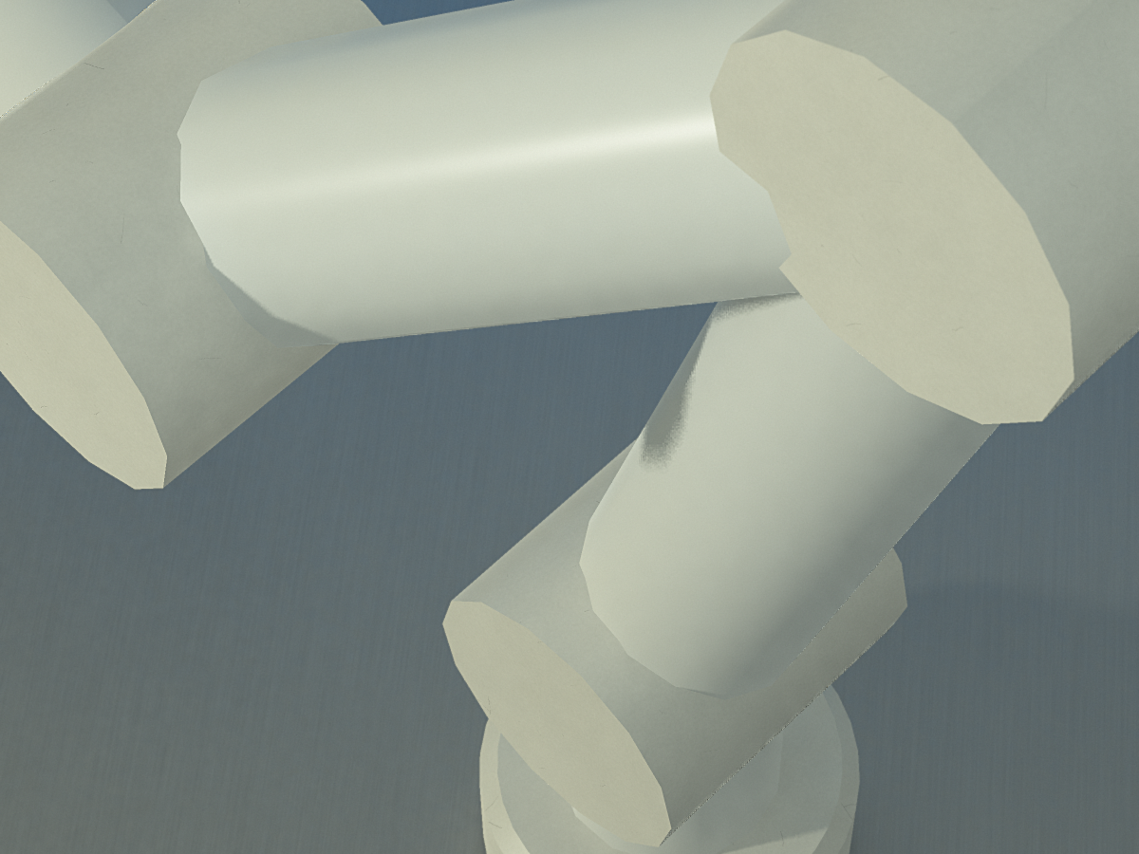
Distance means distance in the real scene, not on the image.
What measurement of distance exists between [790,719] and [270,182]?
206 millimetres

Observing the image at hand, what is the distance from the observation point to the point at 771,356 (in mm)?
509

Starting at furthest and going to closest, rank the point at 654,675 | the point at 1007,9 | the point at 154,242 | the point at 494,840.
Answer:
the point at 494,840 → the point at 654,675 → the point at 154,242 → the point at 1007,9

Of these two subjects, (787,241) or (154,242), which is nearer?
(787,241)

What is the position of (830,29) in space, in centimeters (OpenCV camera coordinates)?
(3.3, -5.0, 41.7)

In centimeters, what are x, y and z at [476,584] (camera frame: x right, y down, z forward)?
(-1.8, 3.1, 65.7)

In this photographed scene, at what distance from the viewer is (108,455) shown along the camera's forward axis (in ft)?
1.814

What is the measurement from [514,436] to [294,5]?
0.943 ft

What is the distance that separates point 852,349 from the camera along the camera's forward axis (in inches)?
19.13

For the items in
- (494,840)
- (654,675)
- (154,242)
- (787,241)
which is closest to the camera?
(787,241)

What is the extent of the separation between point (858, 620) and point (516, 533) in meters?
0.155

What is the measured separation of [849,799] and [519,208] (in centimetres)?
27.9

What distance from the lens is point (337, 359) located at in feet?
2.706

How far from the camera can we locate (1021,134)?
0.408 metres

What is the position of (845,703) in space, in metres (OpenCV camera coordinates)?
(0.064, 0.064, 0.774)

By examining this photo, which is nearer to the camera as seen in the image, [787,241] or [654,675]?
[787,241]

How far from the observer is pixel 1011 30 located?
41.3 centimetres

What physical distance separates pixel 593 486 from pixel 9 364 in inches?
5.73

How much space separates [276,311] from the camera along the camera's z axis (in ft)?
1.706

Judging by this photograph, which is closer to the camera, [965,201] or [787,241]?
[965,201]

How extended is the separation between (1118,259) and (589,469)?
39.8 centimetres

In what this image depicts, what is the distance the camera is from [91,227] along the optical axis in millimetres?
514

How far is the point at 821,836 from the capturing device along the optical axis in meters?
0.718
